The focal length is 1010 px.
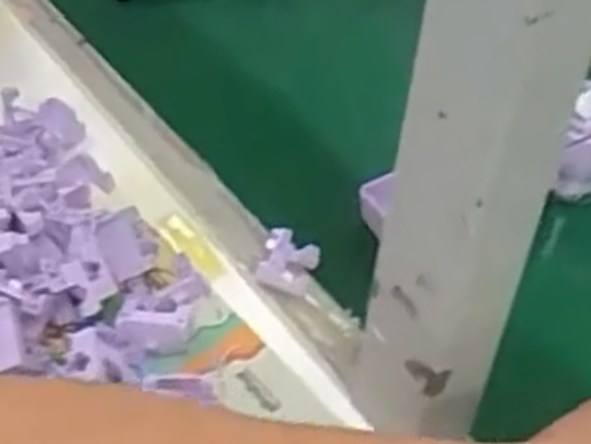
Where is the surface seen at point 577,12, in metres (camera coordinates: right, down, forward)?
(0.084, -0.064, 0.317)

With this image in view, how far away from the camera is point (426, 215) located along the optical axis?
15.25 inches

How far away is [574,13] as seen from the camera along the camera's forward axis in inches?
12.43

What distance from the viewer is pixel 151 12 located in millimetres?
788

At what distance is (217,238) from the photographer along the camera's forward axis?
1.869 ft

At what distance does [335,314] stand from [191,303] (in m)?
0.08

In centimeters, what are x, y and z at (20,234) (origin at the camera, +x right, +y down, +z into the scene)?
(-14.1, 0.7, 50.6)

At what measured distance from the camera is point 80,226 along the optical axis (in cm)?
51.3

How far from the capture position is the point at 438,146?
364 millimetres

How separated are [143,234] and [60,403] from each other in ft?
0.75

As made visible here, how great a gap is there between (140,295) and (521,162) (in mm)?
238

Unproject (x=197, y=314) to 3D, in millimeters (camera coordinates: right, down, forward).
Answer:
(-51, 46, 517)

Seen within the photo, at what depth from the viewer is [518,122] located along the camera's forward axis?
1.109 ft

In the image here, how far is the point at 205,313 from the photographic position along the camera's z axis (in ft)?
1.71

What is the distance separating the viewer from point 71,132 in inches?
23.81
